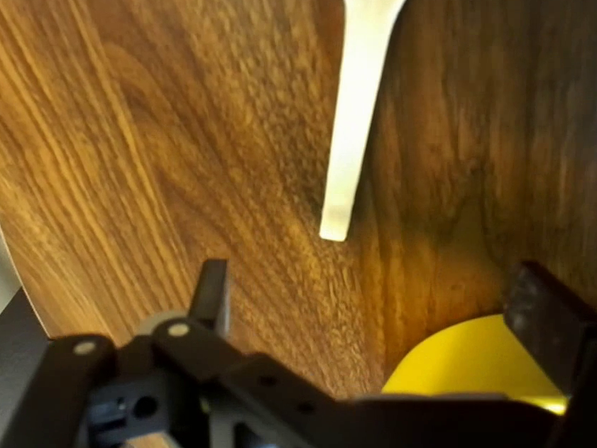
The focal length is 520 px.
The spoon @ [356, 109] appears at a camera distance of 7.1 inches.
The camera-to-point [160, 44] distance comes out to 7.1 inches.
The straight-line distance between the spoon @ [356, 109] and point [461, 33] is 1.6 inches.
